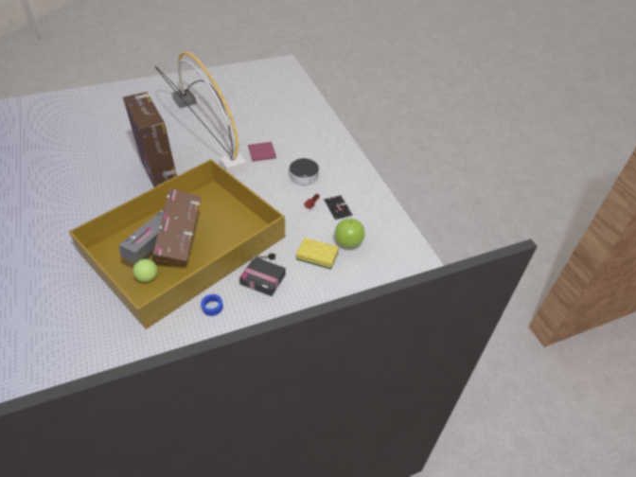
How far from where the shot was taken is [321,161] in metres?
1.499

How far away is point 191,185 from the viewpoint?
1373 mm

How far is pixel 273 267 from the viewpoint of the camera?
3.881ft

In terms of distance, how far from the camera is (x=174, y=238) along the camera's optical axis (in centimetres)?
117.0

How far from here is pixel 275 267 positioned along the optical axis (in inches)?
46.58

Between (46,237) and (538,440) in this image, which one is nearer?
(46,237)

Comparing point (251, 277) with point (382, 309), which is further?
point (251, 277)

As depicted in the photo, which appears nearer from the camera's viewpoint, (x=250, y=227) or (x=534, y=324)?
(x=250, y=227)

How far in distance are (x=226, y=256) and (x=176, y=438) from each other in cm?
40.3

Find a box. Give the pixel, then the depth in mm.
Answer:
(176, 228), 1180 mm

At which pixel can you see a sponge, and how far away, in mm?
(317, 253), 1221 mm

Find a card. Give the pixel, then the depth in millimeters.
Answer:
(338, 207), 1365 millimeters

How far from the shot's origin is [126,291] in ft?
3.798

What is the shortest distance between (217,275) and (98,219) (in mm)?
322

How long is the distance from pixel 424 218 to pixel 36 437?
2.188 metres

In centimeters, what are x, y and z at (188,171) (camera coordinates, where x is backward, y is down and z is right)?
(-133.7, -17.5, -34.0)

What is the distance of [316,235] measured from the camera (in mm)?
1295

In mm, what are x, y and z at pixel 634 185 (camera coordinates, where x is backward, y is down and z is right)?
(-1530, -161, 972)

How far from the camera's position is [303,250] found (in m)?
1.226

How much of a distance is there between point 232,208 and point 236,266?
0.684 feet
